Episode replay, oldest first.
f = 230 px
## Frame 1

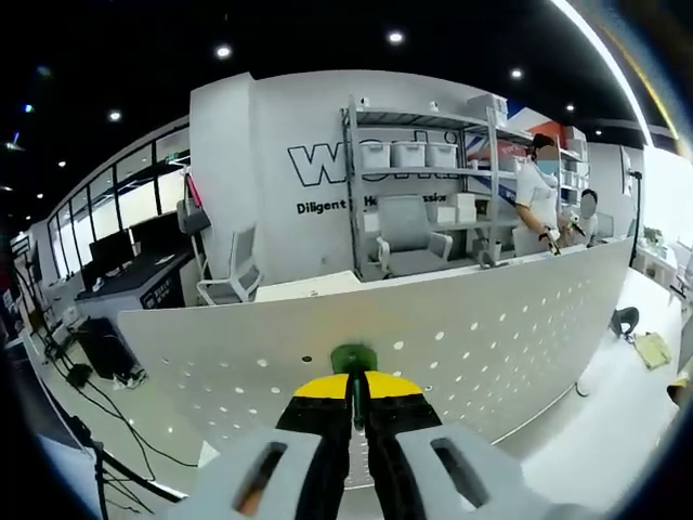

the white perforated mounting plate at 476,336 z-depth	13.2 centimetres
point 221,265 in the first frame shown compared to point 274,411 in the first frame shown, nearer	Point 274,411 in the first frame shown
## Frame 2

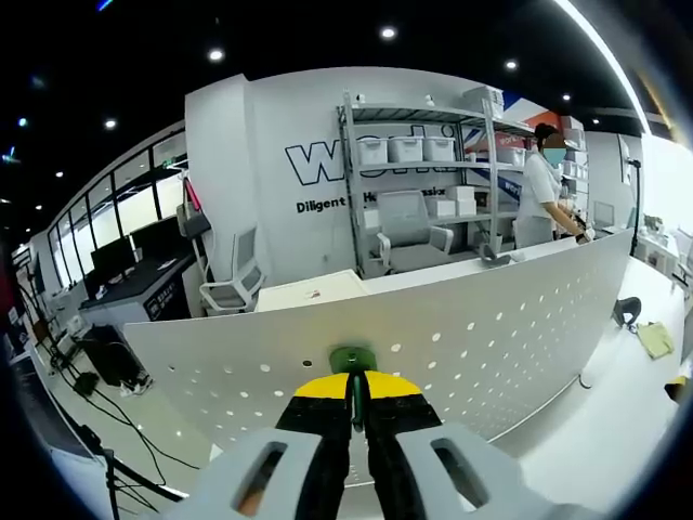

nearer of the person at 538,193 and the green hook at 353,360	The green hook
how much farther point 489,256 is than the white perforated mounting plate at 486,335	84.2 centimetres
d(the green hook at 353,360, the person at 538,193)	157.9 centimetres
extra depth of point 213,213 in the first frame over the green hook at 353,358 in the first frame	189.2 centimetres
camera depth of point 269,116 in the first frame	199.0 centimetres
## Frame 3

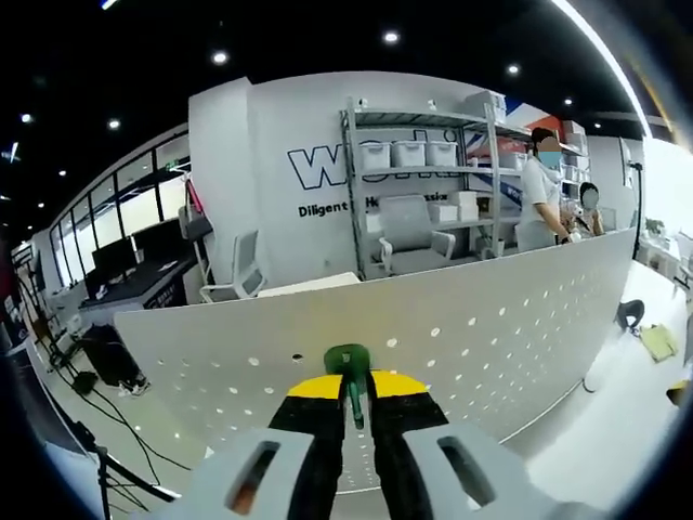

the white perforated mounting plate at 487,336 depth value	13.0 centimetres
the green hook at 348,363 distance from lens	11.5 centimetres
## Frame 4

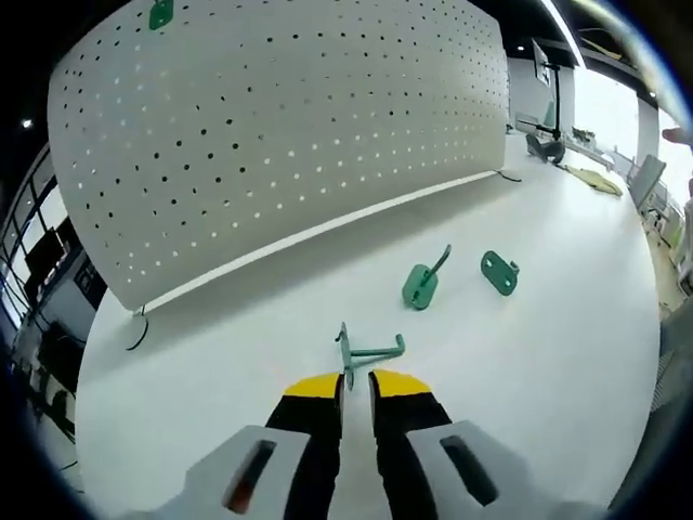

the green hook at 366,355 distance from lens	13.8 centimetres
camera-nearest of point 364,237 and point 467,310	Point 467,310
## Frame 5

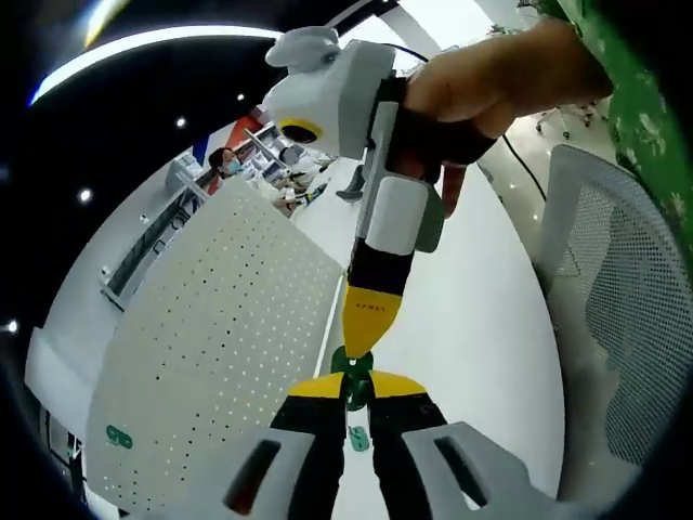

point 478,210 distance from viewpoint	39.8 centimetres
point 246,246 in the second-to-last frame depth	23.3 centimetres
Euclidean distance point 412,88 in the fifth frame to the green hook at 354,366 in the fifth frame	14.7 centimetres
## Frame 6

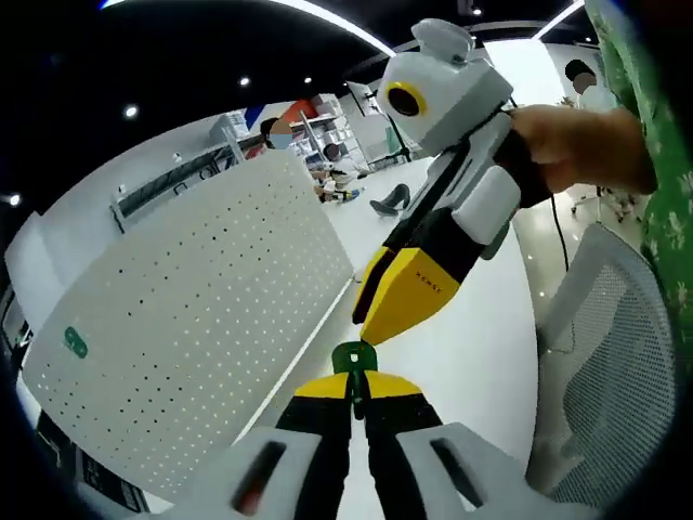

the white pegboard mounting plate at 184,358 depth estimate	24.6 centimetres
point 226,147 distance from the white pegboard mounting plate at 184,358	279.1 centimetres
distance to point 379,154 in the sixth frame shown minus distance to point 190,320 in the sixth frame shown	363.6 centimetres
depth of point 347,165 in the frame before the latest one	140.7 centimetres
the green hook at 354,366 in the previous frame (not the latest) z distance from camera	12.1 centimetres
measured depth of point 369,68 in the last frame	390.8 centimetres
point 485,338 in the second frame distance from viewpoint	13.8 centimetres
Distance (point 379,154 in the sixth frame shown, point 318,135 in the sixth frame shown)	118.3 centimetres
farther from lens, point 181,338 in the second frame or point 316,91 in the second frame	Point 316,91 in the second frame
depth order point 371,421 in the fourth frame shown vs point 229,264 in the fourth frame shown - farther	Point 229,264 in the fourth frame shown
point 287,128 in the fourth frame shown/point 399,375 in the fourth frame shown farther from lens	Point 287,128 in the fourth frame shown
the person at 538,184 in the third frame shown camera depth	105.5 centimetres
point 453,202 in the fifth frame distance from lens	15.0 centimetres
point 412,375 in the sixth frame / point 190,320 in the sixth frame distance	33.5 centimetres
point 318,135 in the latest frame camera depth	372.8 centimetres
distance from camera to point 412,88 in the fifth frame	8.0 centimetres
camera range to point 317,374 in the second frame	12.6 centimetres
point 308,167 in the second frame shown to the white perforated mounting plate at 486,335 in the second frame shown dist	245.3 centimetres
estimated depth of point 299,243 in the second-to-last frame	52.0 centimetres
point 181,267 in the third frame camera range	171.6 centimetres
